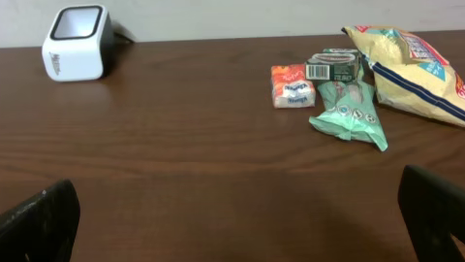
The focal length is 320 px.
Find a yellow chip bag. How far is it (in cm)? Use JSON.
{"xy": [421, 87], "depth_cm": 34.8}
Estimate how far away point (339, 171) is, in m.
0.319
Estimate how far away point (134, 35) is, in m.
0.605
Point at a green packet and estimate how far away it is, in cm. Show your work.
Pixel: (348, 121)
Endpoints: (312, 124), (374, 108)
Size in pixels = sqrt((374 - 312)^2 + (124 - 108)^2) = 64 px
Real size ≈ 7.1 cm
Distance = focal length * real size / size in pixels = 320 * 7.1 / 64 = 35.5 cm
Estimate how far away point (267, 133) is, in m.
0.374
